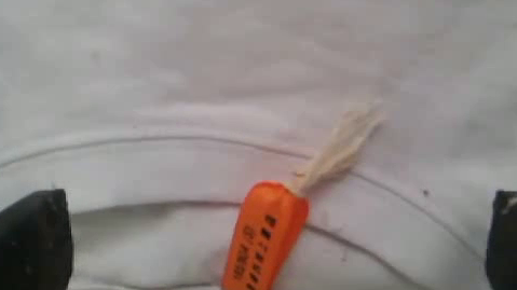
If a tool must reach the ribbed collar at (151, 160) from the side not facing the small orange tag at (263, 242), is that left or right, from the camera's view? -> left
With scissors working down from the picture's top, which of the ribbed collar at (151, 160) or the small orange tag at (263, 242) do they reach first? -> the ribbed collar
